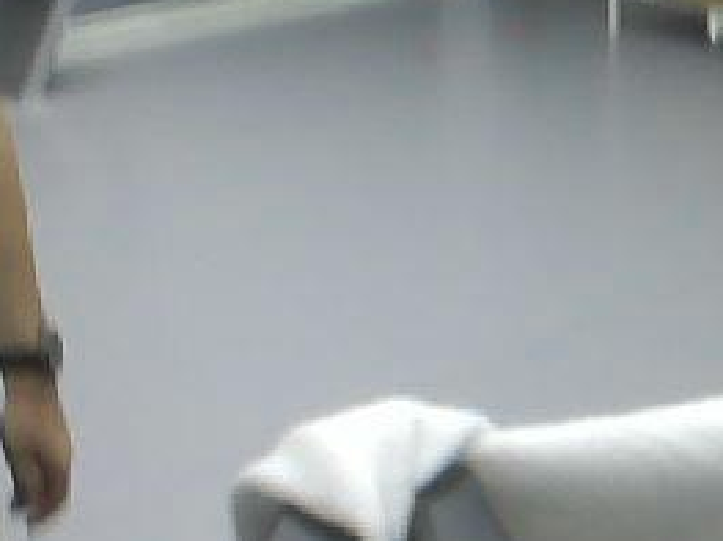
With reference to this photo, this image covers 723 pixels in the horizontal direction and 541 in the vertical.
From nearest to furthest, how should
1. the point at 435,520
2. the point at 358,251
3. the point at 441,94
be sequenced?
the point at 435,520 < the point at 358,251 < the point at 441,94

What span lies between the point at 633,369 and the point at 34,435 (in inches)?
80.45

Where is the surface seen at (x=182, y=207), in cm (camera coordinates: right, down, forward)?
(-52.8, -18.8, 401.7)

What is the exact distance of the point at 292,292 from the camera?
3.441 metres

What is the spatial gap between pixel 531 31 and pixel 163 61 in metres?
1.473

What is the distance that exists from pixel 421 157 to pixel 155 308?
46.49 inches

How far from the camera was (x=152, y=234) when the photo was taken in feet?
12.637

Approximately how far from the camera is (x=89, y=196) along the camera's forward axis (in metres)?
4.138

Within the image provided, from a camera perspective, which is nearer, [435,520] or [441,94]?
[435,520]

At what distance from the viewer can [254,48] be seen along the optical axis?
5344 mm

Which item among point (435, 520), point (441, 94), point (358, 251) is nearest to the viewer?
point (435, 520)

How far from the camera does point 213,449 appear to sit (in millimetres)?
2820

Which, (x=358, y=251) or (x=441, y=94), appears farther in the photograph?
(x=441, y=94)

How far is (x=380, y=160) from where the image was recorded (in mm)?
4236

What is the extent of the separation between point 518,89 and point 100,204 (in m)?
1.605

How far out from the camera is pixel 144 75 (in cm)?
516.2

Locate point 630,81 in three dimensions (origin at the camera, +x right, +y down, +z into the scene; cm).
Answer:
(97.3, -68.7, 486.6)

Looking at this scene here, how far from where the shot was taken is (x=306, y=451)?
113 mm

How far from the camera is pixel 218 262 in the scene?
11.963ft

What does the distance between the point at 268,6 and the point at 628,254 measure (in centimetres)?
219.9

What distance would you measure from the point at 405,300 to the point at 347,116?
142.5cm

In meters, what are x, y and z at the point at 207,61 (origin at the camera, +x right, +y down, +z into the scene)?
(-0.596, -0.812, 5.236)
